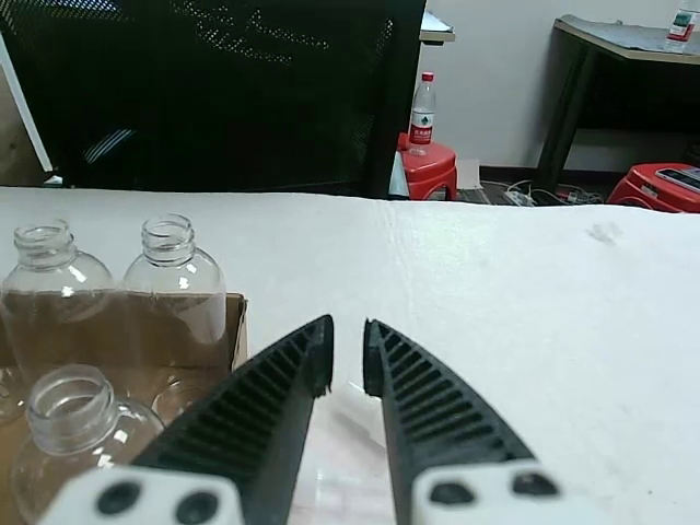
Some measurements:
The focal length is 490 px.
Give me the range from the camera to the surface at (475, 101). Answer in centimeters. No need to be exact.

218

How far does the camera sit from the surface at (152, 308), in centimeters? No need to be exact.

21

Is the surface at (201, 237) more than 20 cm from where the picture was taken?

Yep

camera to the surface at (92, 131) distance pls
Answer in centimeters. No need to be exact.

60

